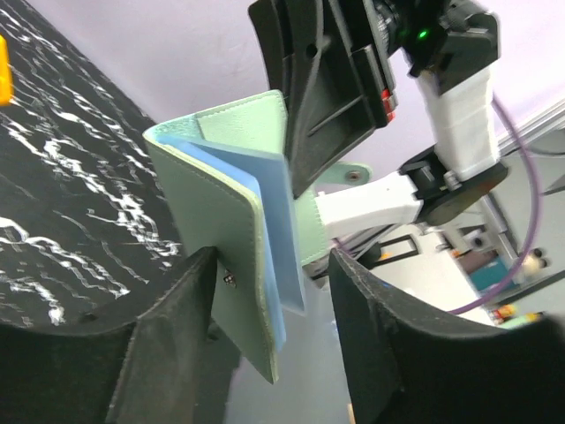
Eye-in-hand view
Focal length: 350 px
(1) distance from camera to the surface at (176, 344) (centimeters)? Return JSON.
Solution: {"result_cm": 9.1}
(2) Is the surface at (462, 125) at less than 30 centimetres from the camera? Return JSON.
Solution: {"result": false}
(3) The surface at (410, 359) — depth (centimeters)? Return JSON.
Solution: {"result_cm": 6.2}
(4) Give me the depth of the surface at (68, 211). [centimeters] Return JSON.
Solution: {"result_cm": 39.7}
